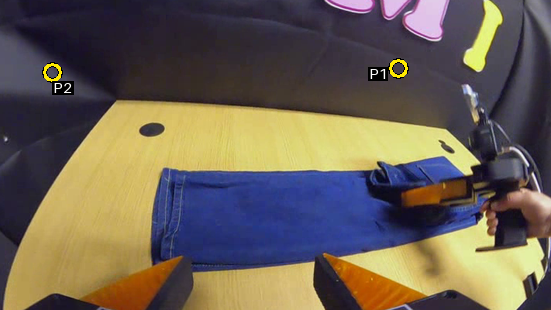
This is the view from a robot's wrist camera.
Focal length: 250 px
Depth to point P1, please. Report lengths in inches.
21.9 in.

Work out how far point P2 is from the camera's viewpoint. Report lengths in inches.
14.5 in from the camera.

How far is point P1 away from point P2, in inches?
I get 33.9 in.

